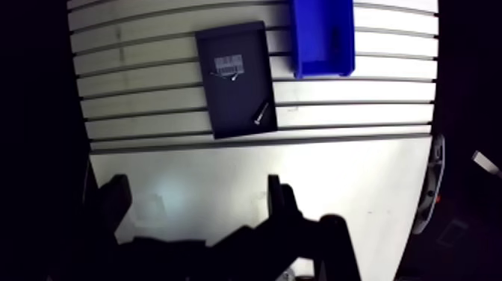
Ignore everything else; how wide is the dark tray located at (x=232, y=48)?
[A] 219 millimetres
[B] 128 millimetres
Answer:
B
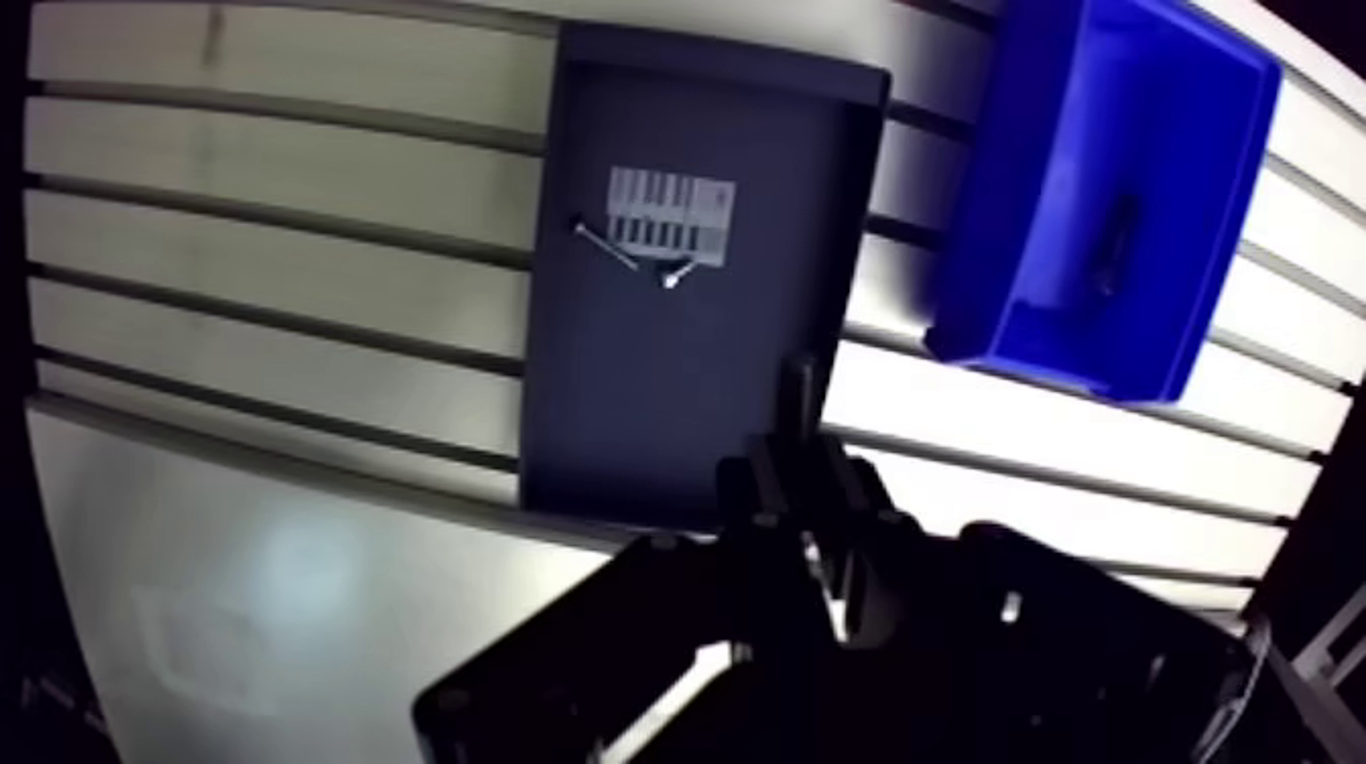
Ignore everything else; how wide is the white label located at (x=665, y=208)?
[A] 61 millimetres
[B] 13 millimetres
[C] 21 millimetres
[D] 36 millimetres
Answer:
D
